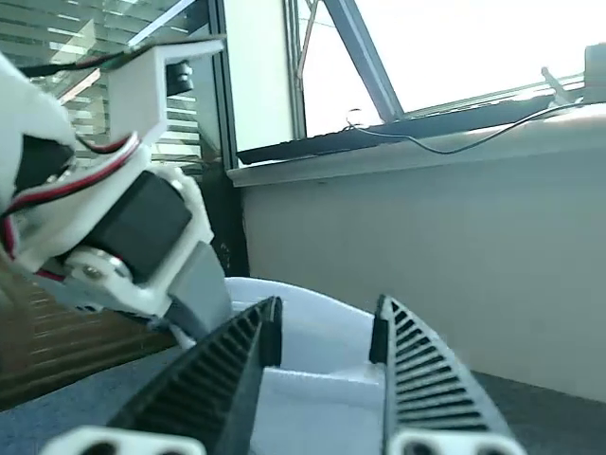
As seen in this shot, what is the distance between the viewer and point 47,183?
0.140 m

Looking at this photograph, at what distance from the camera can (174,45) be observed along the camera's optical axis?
0.159 metres

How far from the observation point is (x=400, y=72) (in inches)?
37.07

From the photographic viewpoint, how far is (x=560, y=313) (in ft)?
1.351

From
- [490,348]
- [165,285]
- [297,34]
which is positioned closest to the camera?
[165,285]

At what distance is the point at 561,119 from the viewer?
360mm

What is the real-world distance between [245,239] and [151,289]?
59.2cm

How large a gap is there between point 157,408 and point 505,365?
456 mm

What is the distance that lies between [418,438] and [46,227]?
0.430 ft

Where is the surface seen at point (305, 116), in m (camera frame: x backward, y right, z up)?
(-0.849, -0.019, 0.223)

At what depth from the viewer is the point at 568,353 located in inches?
16.19

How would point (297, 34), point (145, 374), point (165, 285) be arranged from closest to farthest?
1. point (165, 285)
2. point (145, 374)
3. point (297, 34)

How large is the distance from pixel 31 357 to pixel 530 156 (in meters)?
0.647

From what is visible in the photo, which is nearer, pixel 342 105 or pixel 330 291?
pixel 330 291

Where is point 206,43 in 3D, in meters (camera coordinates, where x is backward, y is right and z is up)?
(-0.171, -0.043, 0.074)

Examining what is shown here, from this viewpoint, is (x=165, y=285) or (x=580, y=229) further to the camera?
(x=580, y=229)

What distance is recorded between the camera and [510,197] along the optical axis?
1.394 ft

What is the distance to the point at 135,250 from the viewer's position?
162 millimetres

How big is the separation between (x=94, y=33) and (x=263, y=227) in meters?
0.389

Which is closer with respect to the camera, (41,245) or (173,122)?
(41,245)

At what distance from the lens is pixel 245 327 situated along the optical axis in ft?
0.374

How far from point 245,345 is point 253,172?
58.5 cm

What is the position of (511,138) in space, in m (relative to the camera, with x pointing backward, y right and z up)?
(-0.386, 0.177, 0.081)
